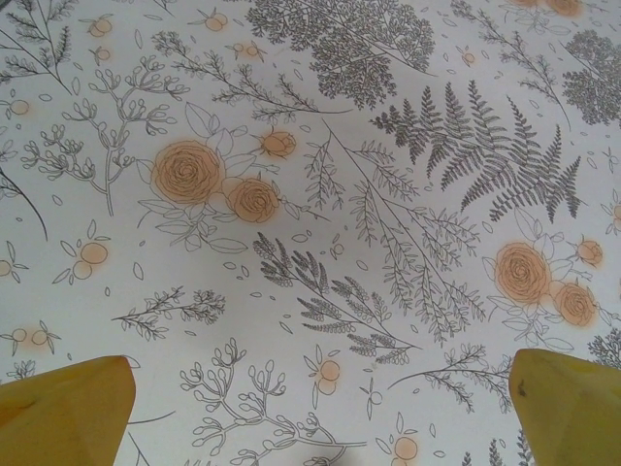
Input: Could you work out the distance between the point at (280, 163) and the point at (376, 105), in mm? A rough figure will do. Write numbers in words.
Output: Seventy-nine millimetres.
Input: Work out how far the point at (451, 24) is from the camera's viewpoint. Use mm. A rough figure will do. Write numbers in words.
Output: Two hundred eighty-three millimetres.
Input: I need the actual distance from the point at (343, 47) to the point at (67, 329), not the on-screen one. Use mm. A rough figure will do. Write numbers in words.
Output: Two hundred thirty-nine millimetres.
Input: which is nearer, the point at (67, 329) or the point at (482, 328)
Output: The point at (67, 329).
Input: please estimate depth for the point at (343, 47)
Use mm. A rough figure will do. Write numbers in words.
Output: Two hundred fifty-nine millimetres.
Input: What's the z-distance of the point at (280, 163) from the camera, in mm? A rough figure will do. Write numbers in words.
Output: Two hundred twenty-nine millimetres.
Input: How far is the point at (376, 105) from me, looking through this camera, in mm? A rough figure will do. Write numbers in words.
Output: Two hundred fifty-two millimetres.
